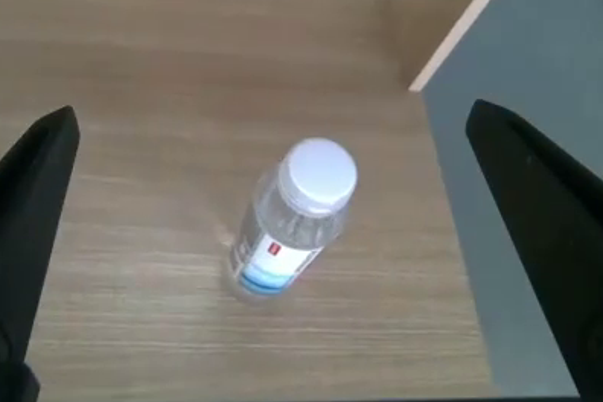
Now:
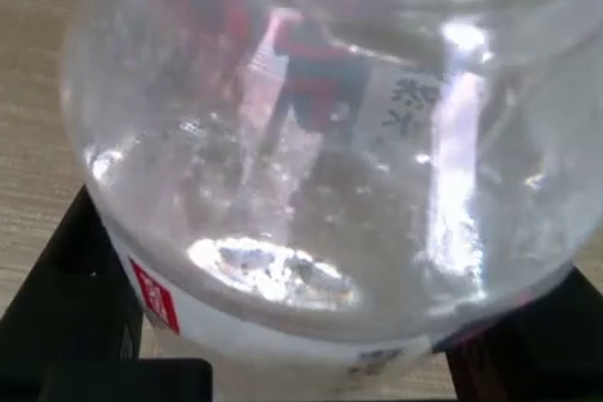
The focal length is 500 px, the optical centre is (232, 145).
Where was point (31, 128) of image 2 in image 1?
[133, 190]
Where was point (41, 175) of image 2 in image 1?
[142, 211]
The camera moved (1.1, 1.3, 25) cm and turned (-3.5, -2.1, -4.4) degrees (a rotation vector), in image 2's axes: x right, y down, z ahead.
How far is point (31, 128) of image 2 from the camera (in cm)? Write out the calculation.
Match in image 1: (133, 190)
Lens distortion: small
Without the rotation = (133, 190) rotated by (3.5, 2.1, 4.4) degrees = (150, 152)
Shift in x = 150 - 31 = 119 px
Pixels from centre = 150 - 232 = -82 px
Depth = (focal length × move right - pixels from centre × move ahead) / shift = (500 × 1.1 - (-82) × 25) / 119 = (550 - (-2050)) / 119 = 2600 / 119 = 21.8 cm
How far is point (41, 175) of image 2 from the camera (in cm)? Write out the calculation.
Match in image 1: (142, 211)
Lens distortion: small
Without the rotation = (142, 211) rotated by (3.5, 2.1, 4.4) degrees = (158, 174)
Shift in x = 158 - 41 = 117 px
Pixels from centre = 158 - 232 = -74 px
Depth = (focal length × move right - pixels from centre × move ahead) / shift = (500 × 1.1 - (-74) × 25) / 117 = (550 - (-1850)) / 117 = 2400 / 117 = 20.5 cm
